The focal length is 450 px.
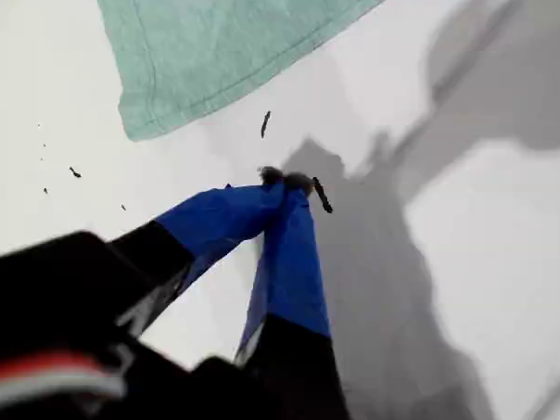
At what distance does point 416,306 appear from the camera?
18.0 centimetres

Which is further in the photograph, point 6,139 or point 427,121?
point 6,139

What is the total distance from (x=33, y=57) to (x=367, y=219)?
23.2 cm

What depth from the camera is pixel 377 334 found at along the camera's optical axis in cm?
19.1

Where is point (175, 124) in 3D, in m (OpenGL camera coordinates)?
(-0.053, 0.043, -0.230)

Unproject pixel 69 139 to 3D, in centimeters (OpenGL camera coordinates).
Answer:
(-12.8, 4.3, -27.6)

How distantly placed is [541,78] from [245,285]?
149mm

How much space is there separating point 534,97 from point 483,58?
0.021 m

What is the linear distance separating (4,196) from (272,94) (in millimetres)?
227

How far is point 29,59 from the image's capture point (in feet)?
0.931

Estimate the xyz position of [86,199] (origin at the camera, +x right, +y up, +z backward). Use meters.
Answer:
(-0.118, 0.006, -0.276)

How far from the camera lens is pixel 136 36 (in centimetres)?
23.5

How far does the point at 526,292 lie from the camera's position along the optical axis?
6.25 inches

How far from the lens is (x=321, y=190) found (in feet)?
0.638

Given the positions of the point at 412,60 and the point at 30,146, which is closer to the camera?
the point at 412,60

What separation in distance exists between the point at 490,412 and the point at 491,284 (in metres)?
0.050

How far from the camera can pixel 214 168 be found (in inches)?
8.81

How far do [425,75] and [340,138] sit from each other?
1.55 inches

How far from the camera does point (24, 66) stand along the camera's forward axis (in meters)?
0.287

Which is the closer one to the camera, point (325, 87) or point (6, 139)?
point (325, 87)

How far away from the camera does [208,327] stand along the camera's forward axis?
0.241m
